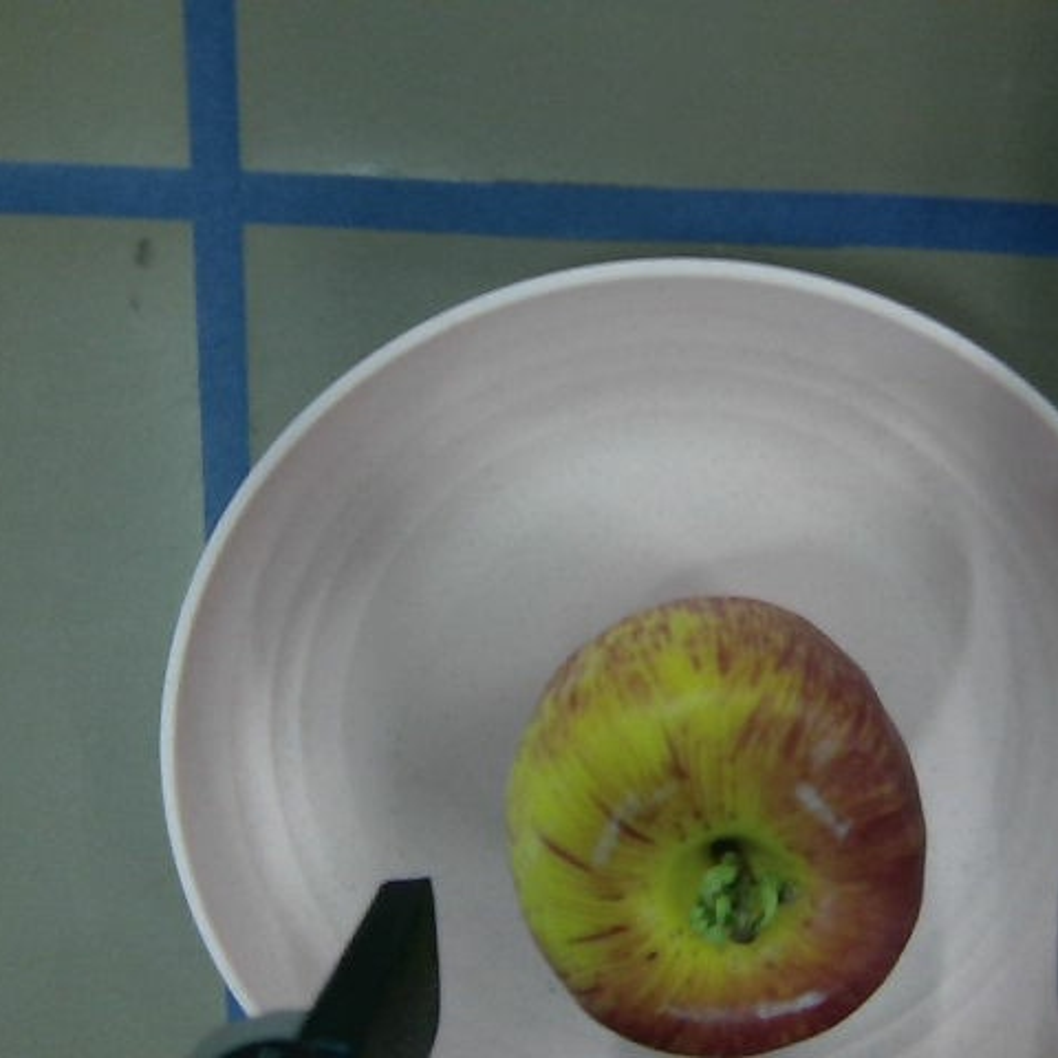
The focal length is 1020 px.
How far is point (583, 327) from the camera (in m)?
0.185
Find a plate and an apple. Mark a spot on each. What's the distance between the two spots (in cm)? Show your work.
Plate: pixel (602, 441), depth: about 20.2 cm
Apple: pixel (715, 816), depth: about 14.8 cm
Gap in the image plane: about 6.2 cm
Depth gap = 20.2 - 14.8 = 5.4 cm
Straight-line distance = sqrt(gap in the image plane^2 + depth gap^2) = sqrt(6.2^2 + 5.4^2) = 8.2 cm
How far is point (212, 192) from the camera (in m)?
0.201
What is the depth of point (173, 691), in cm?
19.2
